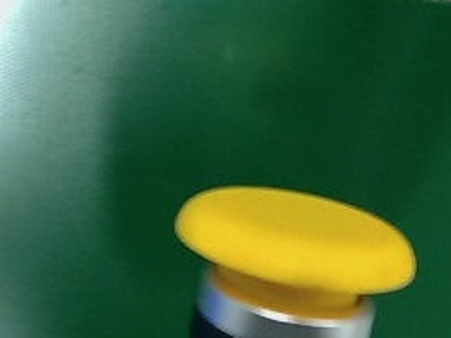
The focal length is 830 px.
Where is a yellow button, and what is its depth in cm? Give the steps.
Position in the image: (291, 240)
Endpoints: (179, 216), (413, 263)
Size in pixels = sqrt((413 - 179)^2 + (263 - 216)^2) = 239 px
Actual size: about 4.2 cm
Depth = focal length * actual size / size in pixels = 830 * 4.2 / 239 = 14.6 cm
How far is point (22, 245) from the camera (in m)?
0.212
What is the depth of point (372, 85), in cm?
20.7
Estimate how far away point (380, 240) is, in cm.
14.7
